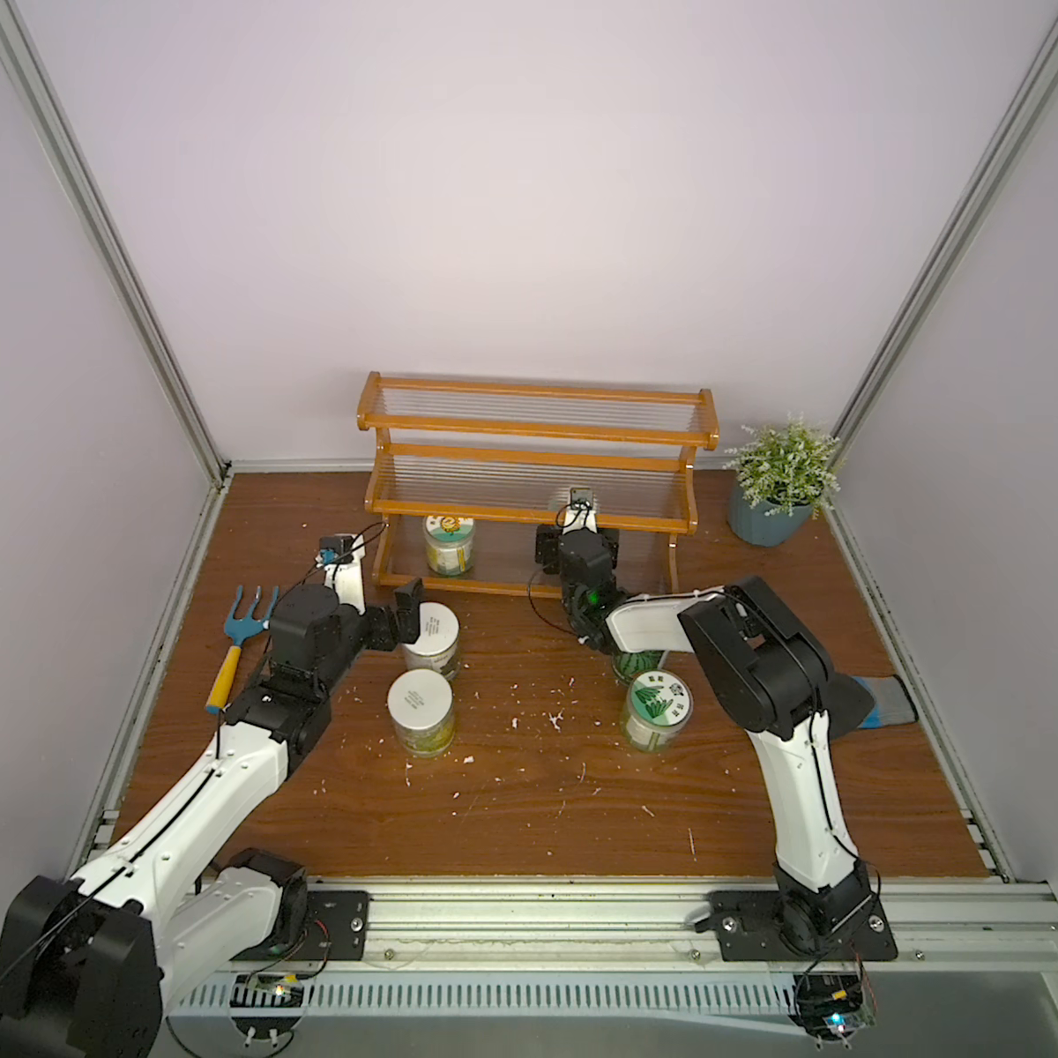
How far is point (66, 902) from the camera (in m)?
0.417
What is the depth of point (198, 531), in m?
1.213
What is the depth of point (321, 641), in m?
0.626
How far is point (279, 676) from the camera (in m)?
0.633
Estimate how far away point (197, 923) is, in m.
0.541
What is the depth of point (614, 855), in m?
0.800
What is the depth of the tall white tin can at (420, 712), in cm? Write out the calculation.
Real size ≈ 12.0 cm
Edges: (420, 667), (420, 757)
Size in the image = 757 − 667 = 90 px
Focal length ≈ 640 px
Depth = focal length × real size ÷ size in the image = 640 × 12.0 ÷ 90 = 85.3 cm
